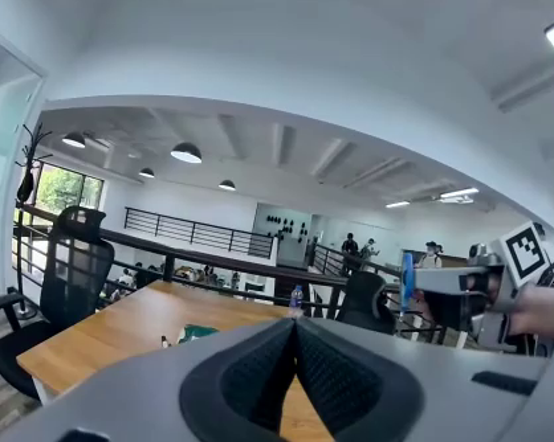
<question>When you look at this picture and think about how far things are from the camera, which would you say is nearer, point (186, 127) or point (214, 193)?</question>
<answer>point (186, 127)</answer>
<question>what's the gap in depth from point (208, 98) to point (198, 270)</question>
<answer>about 6.16 m</answer>
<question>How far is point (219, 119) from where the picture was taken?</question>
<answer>about 4.62 m</answer>
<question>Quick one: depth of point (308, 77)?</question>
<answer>about 1.46 m</answer>
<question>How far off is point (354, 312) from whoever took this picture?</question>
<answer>about 1.00 m</answer>
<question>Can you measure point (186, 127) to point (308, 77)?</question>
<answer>about 4.92 m</answer>
